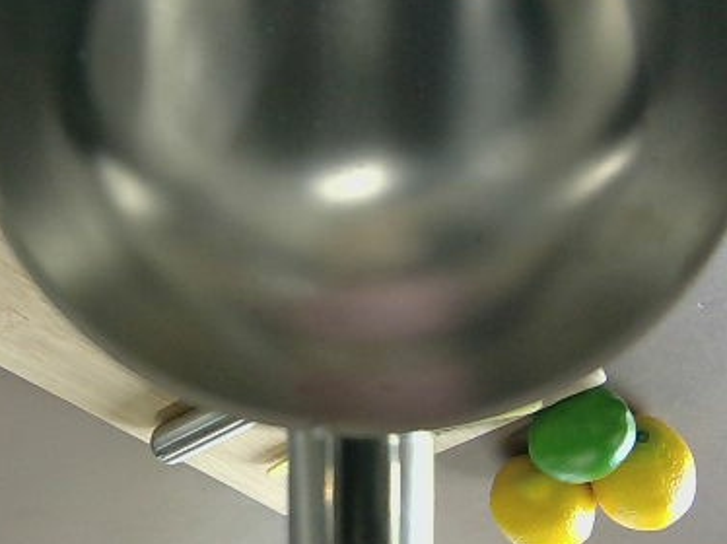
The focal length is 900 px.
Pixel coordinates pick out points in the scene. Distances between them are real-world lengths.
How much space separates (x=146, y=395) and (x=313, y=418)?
1.357ft

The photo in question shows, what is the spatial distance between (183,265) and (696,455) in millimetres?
636

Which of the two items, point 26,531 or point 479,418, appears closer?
point 479,418

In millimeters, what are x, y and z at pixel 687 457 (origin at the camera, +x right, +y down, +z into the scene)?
(199, 115, 584)

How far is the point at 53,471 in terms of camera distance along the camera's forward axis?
572 mm

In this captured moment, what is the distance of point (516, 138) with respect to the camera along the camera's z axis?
111mm

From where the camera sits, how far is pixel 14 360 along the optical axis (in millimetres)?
452

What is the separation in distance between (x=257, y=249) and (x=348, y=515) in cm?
3.0

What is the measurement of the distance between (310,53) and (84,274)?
38 mm

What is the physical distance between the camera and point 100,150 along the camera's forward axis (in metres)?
0.105

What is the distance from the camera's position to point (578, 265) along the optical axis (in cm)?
11.3

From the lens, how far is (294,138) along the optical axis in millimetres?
102

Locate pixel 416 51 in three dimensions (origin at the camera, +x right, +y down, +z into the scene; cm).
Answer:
(0.6, -2.6, 10.8)

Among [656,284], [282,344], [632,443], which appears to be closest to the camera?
[282,344]

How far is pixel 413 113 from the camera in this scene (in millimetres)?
106

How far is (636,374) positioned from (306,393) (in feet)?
1.669

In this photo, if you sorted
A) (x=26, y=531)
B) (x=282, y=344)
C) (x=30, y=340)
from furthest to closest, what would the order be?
(x=26, y=531), (x=30, y=340), (x=282, y=344)

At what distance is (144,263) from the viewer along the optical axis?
0.342 ft

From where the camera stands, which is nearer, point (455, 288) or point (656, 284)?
point (455, 288)

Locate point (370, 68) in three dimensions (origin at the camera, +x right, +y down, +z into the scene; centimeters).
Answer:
(0.1, -2.4, 10.4)

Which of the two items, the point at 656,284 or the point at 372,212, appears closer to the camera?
the point at 372,212

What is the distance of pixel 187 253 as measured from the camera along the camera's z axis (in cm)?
10.2

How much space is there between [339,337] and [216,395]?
0.060 ft
